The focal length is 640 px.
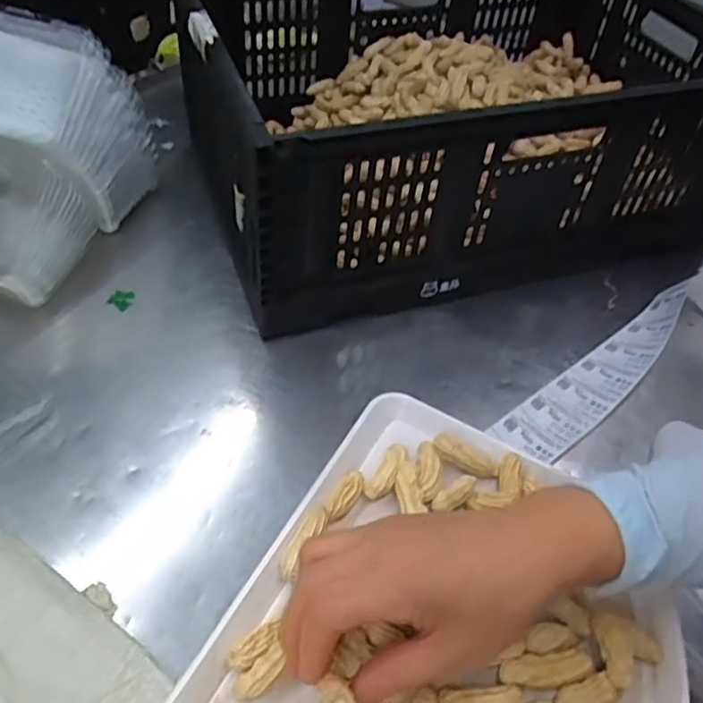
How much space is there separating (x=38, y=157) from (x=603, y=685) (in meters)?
0.60

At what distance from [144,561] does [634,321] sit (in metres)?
0.55

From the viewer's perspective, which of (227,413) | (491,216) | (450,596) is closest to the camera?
(450,596)

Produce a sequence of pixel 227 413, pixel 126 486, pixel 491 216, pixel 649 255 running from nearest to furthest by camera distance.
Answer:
pixel 126 486 < pixel 227 413 < pixel 491 216 < pixel 649 255

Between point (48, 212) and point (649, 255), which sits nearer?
point (48, 212)

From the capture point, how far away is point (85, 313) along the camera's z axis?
0.66 m

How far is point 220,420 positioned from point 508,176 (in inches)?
14.33

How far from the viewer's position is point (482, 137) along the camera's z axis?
0.56 m

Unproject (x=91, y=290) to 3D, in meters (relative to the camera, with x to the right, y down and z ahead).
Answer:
(-0.284, -0.067, 0.685)

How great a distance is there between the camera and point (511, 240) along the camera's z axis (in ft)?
2.26

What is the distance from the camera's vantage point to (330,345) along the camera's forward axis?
2.126ft

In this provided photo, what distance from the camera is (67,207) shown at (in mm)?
632

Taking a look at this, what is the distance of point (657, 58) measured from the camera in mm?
801

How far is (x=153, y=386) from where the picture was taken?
1.970ft

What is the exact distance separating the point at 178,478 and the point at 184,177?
1.384ft

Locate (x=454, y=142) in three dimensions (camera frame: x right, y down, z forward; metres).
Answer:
(0.091, -0.185, 0.560)

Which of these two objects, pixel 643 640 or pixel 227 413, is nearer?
pixel 643 640

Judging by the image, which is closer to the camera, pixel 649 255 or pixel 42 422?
pixel 42 422

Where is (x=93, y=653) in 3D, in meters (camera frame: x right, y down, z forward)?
(-0.174, 0.202, 0.428)

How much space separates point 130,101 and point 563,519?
1.985 feet

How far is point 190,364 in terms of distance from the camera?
2.039ft

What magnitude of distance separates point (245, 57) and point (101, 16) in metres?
0.34

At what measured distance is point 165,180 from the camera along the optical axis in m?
0.80
